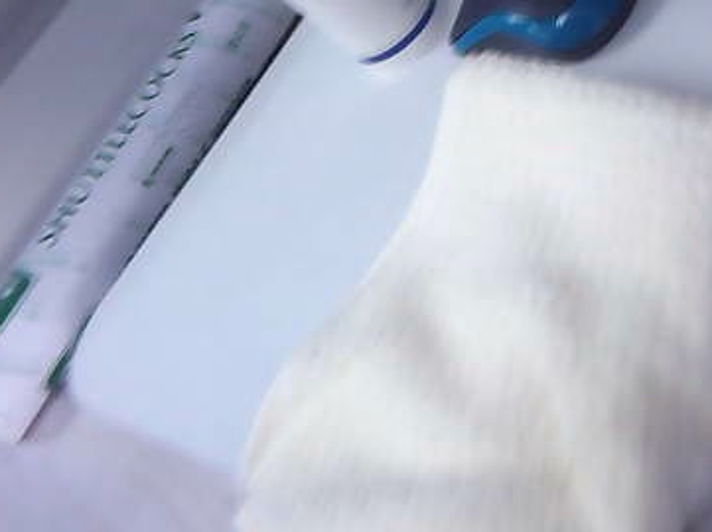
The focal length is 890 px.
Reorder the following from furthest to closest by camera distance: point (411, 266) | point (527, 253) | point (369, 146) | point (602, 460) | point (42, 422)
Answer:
point (42, 422)
point (369, 146)
point (411, 266)
point (527, 253)
point (602, 460)

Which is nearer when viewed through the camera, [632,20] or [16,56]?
[632,20]

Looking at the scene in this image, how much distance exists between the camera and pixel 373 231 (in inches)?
16.18

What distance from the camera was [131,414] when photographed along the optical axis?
0.465m

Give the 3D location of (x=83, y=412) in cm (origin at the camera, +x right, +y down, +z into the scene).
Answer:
(-17.3, 9.3, 59.8)

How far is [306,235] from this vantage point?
1.465ft

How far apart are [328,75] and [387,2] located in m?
0.097

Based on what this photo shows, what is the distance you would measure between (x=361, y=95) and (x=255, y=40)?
0.222 meters

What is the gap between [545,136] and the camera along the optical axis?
0.976ft

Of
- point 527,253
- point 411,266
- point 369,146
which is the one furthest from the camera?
point 369,146

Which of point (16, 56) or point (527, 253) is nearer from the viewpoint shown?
point (527, 253)

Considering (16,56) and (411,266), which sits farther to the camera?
(16,56)

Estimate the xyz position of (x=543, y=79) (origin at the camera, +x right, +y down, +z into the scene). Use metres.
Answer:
(0.067, -0.066, 0.312)

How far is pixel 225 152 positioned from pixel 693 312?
0.379 meters

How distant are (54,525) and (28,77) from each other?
0.328m

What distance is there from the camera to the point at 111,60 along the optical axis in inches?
28.29

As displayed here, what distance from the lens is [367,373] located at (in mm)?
300

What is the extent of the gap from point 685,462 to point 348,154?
10.82 inches

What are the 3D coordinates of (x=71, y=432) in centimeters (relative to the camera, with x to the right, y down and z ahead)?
(-17.9, 10.5, 59.6)

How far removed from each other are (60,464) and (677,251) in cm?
45.4

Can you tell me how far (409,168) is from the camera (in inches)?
16.47

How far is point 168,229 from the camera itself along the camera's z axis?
0.550 metres

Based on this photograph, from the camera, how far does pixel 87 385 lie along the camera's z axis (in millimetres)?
511
